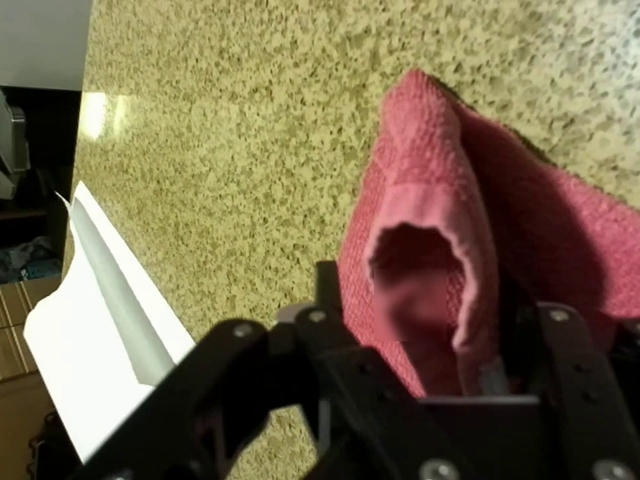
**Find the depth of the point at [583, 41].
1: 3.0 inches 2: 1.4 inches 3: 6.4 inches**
3

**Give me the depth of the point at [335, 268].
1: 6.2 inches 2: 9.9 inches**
1

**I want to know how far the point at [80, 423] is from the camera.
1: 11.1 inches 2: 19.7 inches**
2

